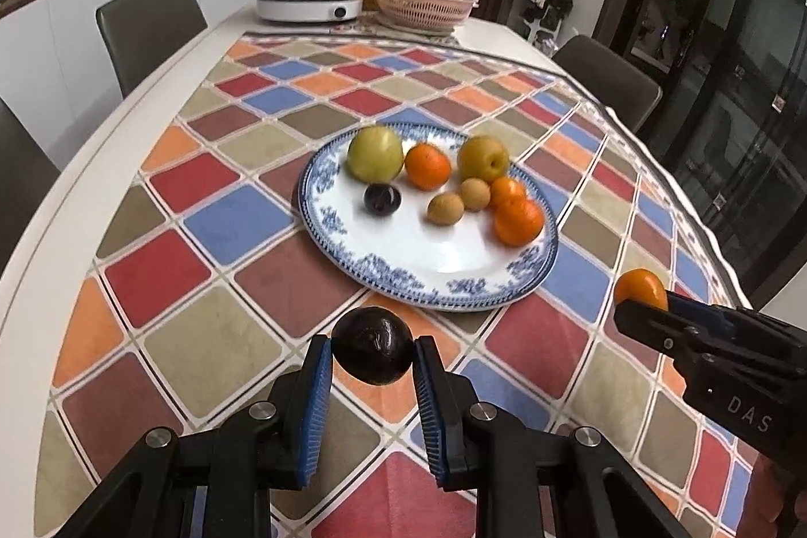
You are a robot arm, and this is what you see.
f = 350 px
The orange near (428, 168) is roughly 4.0 cm across.
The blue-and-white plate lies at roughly 24.7 cm from the camera.
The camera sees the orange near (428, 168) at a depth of 28.0 cm.
